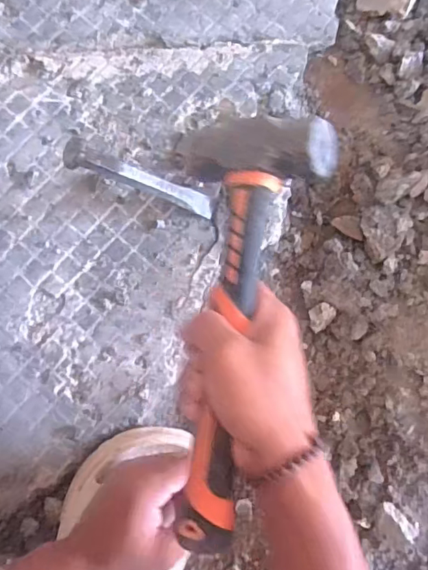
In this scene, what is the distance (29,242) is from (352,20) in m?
0.430

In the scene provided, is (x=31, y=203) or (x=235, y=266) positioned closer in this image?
(x=235, y=266)

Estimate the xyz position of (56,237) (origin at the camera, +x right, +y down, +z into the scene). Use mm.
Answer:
(-156, -48, 514)

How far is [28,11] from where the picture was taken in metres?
0.543

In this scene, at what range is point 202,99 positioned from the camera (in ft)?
1.746

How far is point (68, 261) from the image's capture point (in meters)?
0.511

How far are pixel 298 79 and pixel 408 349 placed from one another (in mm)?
310

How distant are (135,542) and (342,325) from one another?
27.5 cm

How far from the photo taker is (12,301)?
0.505 metres

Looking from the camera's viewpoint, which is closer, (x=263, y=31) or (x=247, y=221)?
(x=247, y=221)

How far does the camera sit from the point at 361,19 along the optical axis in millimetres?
565

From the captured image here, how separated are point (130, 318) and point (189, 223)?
11.0 cm

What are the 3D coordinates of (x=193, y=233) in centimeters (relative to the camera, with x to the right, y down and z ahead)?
(-2.1, -5.2, 51.0)

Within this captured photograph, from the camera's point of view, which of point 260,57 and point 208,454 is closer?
point 208,454

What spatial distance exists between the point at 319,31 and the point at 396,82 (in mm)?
100

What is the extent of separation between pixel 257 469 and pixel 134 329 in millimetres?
228

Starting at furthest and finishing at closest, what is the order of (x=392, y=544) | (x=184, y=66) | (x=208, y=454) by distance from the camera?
(x=184, y=66) > (x=392, y=544) > (x=208, y=454)

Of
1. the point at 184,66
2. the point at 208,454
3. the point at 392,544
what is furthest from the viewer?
the point at 184,66

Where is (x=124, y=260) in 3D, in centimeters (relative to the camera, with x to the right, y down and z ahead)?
(-8.8, -2.4, 51.1)

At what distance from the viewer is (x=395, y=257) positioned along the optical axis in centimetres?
52.4

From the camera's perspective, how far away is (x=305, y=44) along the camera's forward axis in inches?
21.39

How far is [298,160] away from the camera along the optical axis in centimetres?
33.0

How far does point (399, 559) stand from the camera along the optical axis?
0.493m
